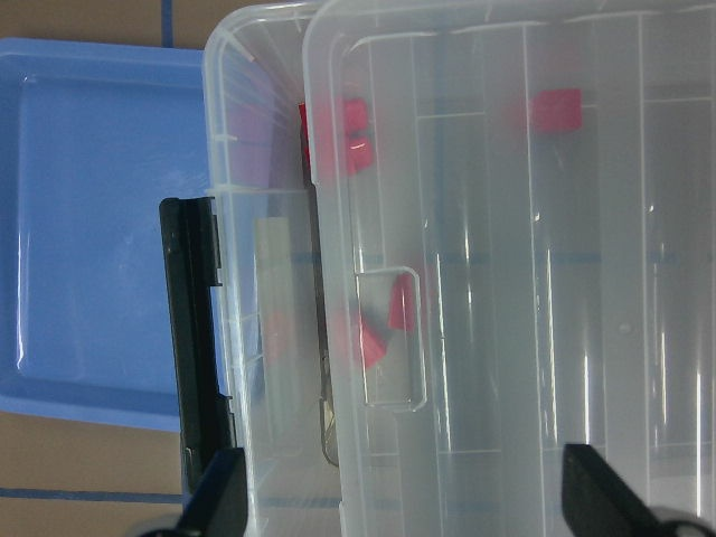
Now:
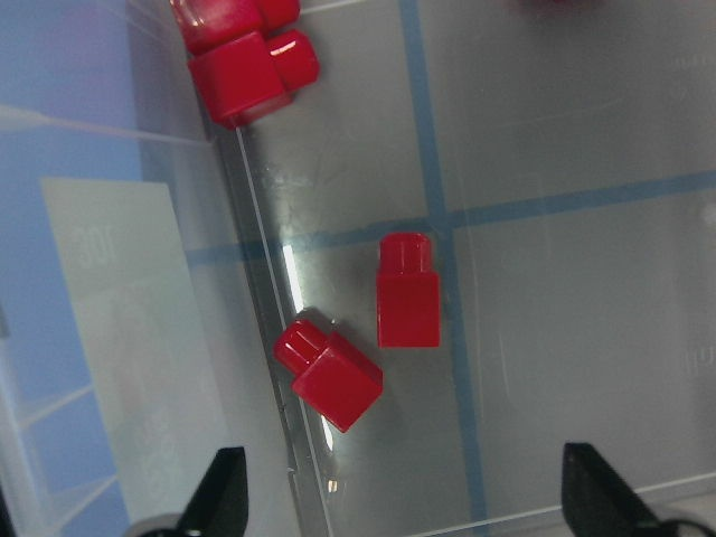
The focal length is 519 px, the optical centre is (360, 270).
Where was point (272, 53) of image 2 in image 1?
[352, 147]
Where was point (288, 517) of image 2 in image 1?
[316, 426]
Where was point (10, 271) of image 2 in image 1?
[241, 257]
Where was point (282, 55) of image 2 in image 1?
[357, 149]
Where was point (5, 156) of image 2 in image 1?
[242, 208]
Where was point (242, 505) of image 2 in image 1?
on the gripper
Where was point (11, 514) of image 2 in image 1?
[226, 358]
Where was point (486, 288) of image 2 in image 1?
[460, 301]
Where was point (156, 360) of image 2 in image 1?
[276, 309]
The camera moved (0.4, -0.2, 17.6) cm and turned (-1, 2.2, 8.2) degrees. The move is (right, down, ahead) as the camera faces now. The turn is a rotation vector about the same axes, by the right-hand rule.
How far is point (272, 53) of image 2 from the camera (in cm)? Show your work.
Same point in image 1: (352, 147)
Lens distortion: small
Without the rotation = (352, 147) rotated by (1, -2.2, -8.2) degrees = (314, 141)
Shift in y = 141 - 53 = 88 px
Pixels from centre = 141 - 270 = -129 px
Depth = (focal length * move down - pixels from centre * move ahead) / shift = (519 * (-0.2) - (-129) * 17.6) / 88 = (-103.8 - (-2270.4)) / 88 = 2166.6 / 88 = 24.6 cm
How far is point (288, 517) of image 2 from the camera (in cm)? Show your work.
Same point in image 1: (316, 426)
Lens distortion: small
Without the rotation = (316, 426) rotated by (1, -2.2, -8.2) degrees = (318, 423)
Shift in y = 423 - 517 = -94 px
Pixels from centre = 423 - 270 = 153 px
Depth = (focal length * move down - pixels from centre * move ahead) / shift = (519 * (-0.2) - 153 * 17.6) / (-94) = (-103.8 - 2692.8) / (-94) = -2796.6 / (-94) = 29.8 cm
